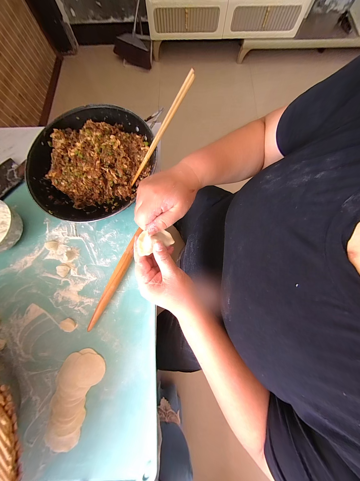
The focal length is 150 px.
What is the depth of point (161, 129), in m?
0.34
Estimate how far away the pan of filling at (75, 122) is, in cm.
40.5
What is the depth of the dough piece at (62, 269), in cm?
38.2
